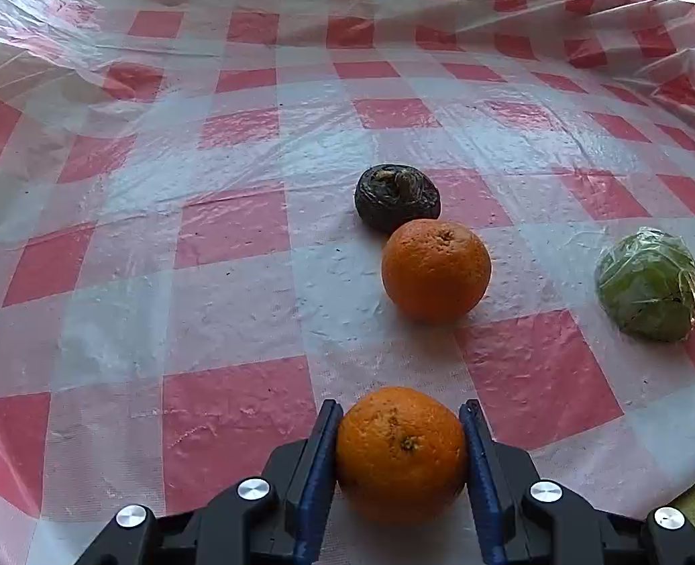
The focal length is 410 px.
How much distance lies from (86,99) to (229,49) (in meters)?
0.167

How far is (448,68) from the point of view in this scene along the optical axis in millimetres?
382

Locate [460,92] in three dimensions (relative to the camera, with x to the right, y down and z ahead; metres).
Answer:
(0.095, -0.169, 0.329)

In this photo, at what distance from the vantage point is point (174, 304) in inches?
6.59

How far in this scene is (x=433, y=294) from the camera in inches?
5.61

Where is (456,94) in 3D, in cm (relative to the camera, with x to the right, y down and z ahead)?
(8.9, -16.4, 32.4)

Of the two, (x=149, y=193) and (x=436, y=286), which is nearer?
(x=436, y=286)

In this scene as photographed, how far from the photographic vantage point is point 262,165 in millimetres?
239

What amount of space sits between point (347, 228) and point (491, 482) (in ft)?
0.465

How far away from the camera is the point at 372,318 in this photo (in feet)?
0.532

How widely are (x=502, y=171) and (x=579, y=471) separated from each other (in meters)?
0.184

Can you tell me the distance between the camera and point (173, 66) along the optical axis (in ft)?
1.138

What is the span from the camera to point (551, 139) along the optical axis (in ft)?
0.905

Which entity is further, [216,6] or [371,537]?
[216,6]

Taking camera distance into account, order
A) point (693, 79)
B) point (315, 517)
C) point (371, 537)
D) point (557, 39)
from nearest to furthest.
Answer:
1. point (315, 517)
2. point (371, 537)
3. point (693, 79)
4. point (557, 39)

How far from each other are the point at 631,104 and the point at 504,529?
0.521 metres

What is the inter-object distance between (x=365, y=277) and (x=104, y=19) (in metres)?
0.437

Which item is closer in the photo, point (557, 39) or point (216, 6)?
point (216, 6)

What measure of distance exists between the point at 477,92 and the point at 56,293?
0.354 metres

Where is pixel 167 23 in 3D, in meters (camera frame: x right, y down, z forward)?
(-0.209, -0.287, 0.363)

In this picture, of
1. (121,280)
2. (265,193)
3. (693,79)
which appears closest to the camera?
(121,280)

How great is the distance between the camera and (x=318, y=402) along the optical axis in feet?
0.452

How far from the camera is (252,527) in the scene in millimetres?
69
